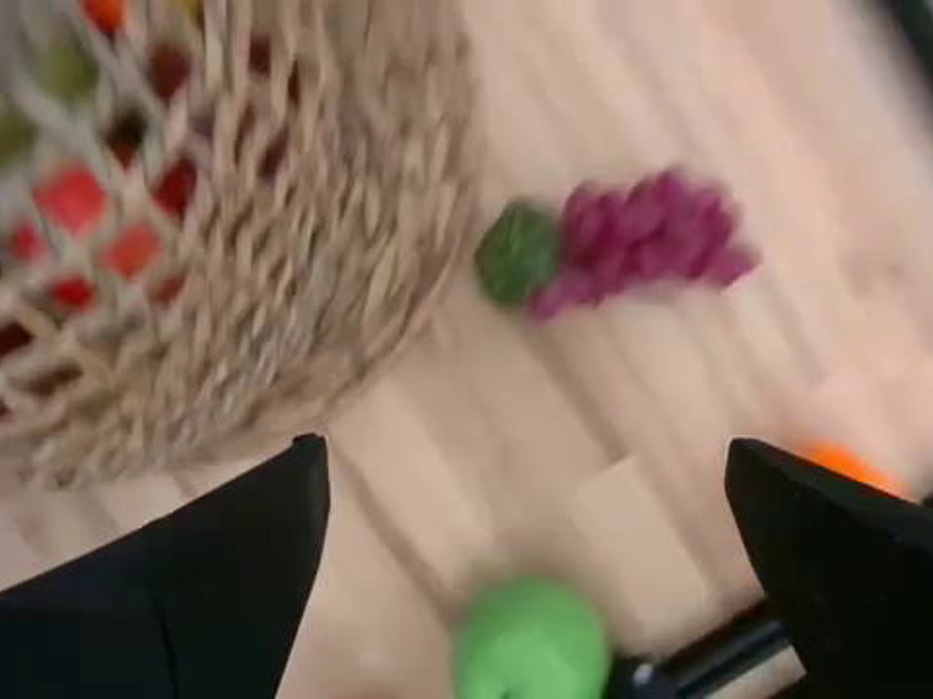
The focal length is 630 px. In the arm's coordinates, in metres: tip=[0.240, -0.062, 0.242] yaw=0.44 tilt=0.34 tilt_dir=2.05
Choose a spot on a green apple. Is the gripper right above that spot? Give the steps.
Green apple: pixel (529, 639)
Going straight down, the gripper lands at: (504, 376)
Offset right in the picture ≈ 0.011 m
Offset up in the picture ≈ -0.125 m
Picture right, in the arm's axes = (cos(yaw), sin(yaw)) = (cos(0.44), sin(0.44)) = (0.905, 0.426)
Picture up, in the arm's axes = (-sin(yaw), cos(yaw)) = (-0.426, 0.905)
Move = offset right * picture right + offset up * picture up = 0.011 * (0.905, 0.426) + (-0.125) * (-0.426, 0.905) = (0.063, -0.108) m
Goal = tip + move = (0.240, -0.062) + (0.063, -0.108) = (0.303, -0.170) m
Distance to move = sqrt(0.063^2 + (-0.108)^2) = 0.125 m
Lined up (within 0.02 m)? 0.125 >= 0.02, so no
